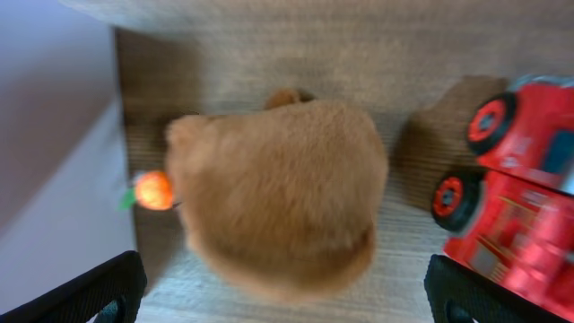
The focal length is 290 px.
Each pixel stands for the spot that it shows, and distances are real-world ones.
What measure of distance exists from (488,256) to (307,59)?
133 mm

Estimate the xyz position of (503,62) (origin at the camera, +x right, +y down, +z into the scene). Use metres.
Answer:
(0.121, -0.054, 0.158)

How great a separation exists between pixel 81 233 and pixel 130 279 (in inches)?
3.72

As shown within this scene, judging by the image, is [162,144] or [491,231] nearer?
[491,231]

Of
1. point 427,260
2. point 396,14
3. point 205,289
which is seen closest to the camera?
point 396,14

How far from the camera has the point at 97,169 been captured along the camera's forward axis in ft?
0.550

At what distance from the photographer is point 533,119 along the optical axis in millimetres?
124

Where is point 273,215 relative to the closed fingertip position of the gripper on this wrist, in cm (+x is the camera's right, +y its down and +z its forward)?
(-0.4, -1.6, 0.3)

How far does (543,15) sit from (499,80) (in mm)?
37

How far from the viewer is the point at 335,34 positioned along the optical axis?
16.6cm

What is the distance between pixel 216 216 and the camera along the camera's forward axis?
0.344 feet

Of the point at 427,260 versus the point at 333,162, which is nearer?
the point at 333,162

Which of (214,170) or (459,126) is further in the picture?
(459,126)

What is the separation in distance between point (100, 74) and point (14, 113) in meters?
0.058

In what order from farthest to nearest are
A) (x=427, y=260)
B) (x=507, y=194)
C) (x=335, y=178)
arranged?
1. (x=427, y=260)
2. (x=507, y=194)
3. (x=335, y=178)

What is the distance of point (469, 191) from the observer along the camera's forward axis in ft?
0.472

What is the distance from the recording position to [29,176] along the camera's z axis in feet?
0.419

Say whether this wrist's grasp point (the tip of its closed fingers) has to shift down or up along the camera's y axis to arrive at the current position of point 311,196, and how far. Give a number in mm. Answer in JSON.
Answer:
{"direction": "up", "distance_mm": 23}

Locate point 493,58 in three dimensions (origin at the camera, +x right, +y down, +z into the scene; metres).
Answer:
(0.115, -0.056, 0.159)

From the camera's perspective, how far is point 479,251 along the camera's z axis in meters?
0.129

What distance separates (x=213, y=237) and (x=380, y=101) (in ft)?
0.398

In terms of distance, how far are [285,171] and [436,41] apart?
12.5cm

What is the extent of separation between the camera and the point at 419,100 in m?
0.167

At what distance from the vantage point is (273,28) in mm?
169

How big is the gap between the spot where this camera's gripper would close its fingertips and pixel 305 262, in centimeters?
0.7

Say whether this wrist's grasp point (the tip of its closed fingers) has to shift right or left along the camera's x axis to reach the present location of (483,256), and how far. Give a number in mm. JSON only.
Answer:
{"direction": "right", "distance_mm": 87}

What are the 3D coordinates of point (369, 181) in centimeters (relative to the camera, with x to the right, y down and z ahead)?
(3.1, 0.8, 10.5)
